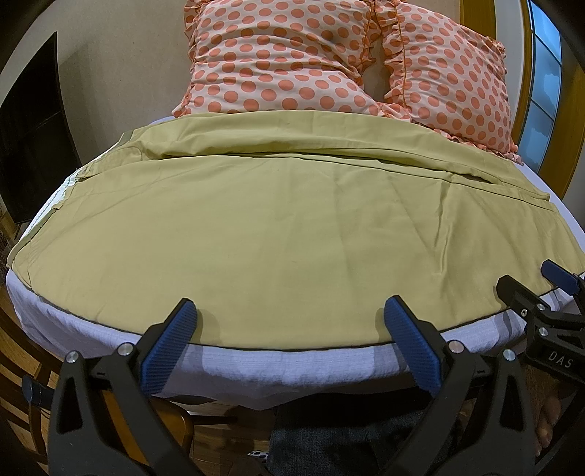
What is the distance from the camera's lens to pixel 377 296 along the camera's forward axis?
118 millimetres

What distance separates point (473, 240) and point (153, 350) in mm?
231

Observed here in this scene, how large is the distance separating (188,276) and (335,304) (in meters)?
0.090

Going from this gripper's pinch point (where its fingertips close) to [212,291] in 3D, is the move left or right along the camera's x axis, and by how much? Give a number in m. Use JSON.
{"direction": "left", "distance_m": 0.046}

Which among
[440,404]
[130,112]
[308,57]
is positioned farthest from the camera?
[130,112]

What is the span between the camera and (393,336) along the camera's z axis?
94 millimetres

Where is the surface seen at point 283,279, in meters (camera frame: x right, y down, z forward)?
(-0.005, 0.023, 0.128)

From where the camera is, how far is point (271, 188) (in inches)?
7.64

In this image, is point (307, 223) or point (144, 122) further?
point (144, 122)

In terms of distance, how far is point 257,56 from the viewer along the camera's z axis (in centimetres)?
35.7

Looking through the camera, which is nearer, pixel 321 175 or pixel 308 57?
pixel 321 175

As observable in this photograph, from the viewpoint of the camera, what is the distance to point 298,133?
265 mm

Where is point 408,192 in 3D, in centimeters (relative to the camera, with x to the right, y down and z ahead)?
(11.2, -4.5, 19.3)

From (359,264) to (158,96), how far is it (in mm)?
735

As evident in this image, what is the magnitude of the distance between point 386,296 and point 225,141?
0.235 metres

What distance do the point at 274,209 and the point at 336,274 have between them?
0.240 ft

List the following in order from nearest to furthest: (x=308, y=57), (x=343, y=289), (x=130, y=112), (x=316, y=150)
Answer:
(x=343, y=289) < (x=316, y=150) < (x=308, y=57) < (x=130, y=112)

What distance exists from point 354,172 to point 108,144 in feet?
2.880

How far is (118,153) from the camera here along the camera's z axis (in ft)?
0.830

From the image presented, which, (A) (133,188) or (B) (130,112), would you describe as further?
(B) (130,112)

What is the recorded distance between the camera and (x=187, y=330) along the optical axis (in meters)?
0.094

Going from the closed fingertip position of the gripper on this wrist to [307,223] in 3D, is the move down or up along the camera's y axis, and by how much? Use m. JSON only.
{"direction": "up", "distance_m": 0.047}

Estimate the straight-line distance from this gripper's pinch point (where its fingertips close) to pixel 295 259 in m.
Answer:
0.024

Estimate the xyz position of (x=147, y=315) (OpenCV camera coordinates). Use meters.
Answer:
(-0.084, 0.044, 0.107)

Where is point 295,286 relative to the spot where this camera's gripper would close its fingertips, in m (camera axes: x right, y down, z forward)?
(0.002, -0.008, -0.006)

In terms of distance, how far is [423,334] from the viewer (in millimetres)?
72

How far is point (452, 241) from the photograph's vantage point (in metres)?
0.148
